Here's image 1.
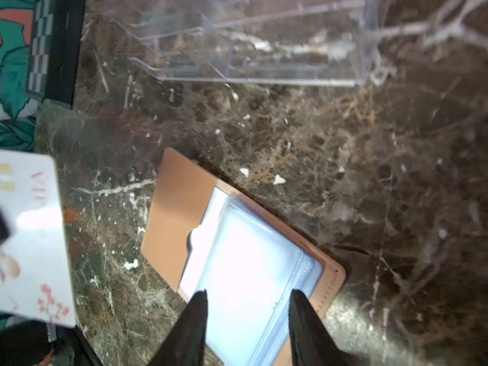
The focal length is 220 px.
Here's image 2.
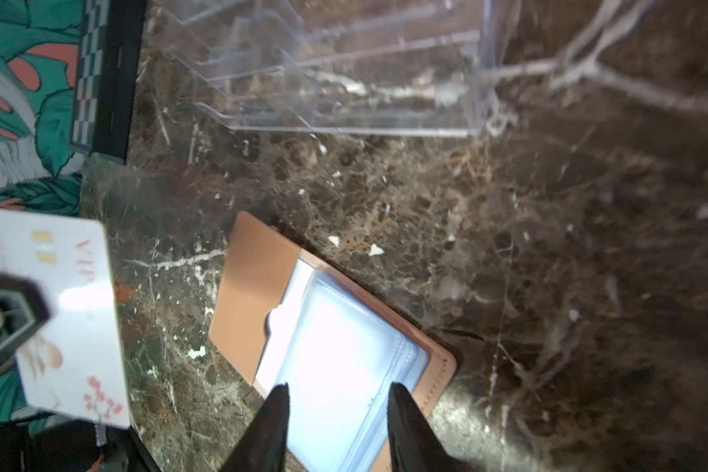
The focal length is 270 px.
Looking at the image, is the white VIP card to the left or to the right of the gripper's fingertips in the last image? Left.
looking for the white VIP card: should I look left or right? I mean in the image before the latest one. Left.
